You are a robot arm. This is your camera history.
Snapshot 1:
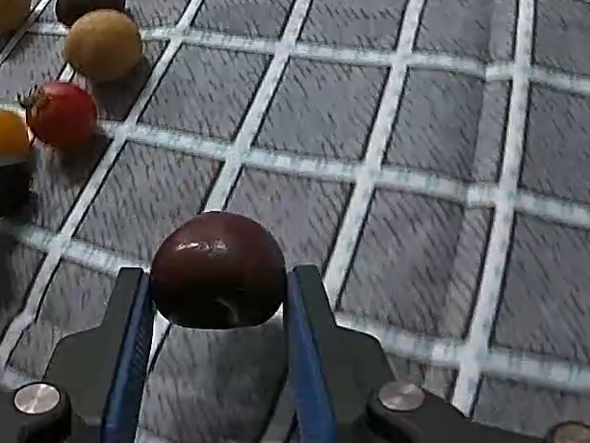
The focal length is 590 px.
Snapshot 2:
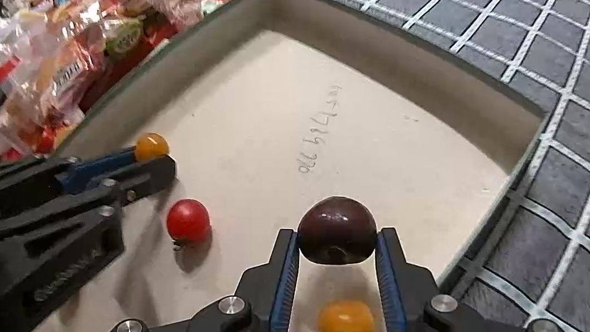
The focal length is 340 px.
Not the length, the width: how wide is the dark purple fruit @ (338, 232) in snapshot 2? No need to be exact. Approx. 3 centimeters.
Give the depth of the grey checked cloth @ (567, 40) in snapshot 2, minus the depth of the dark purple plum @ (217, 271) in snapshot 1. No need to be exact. 9 centimeters.
